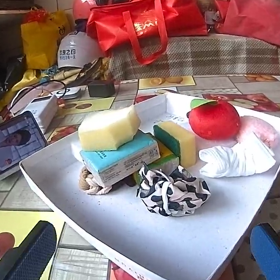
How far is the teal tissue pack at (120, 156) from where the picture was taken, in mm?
About 231 millimetres.
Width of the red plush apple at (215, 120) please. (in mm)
About 68 millimetres.
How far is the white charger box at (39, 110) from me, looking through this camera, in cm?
About 43.5 centimetres.
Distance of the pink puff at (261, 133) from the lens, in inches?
About 11.0 inches.
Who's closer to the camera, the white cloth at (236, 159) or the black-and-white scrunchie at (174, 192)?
The black-and-white scrunchie.
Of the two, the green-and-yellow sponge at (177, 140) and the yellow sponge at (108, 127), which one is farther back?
The green-and-yellow sponge.
